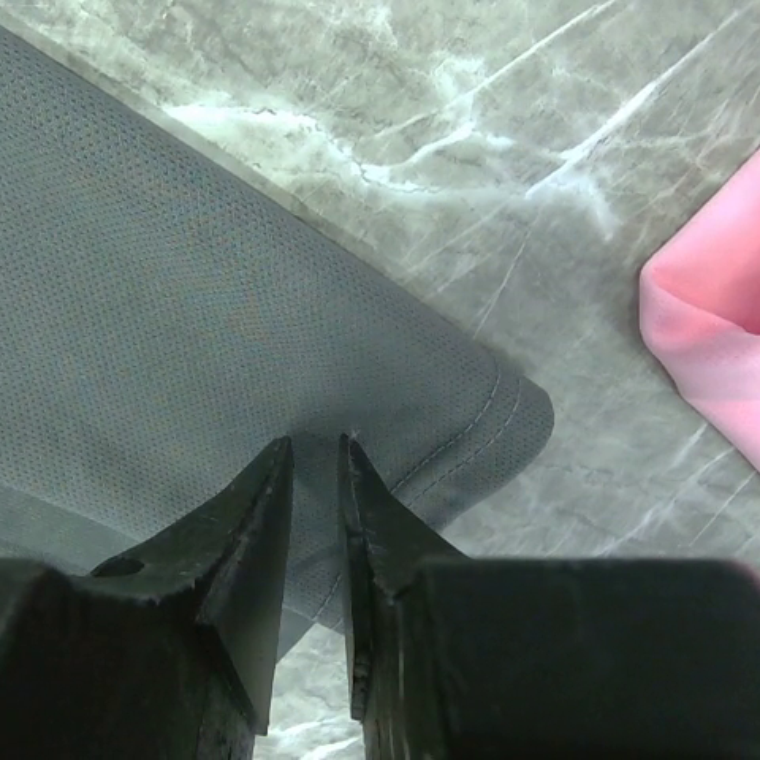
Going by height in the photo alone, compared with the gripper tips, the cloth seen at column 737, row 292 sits higher.
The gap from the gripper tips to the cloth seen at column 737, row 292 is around 10.6 centimetres.
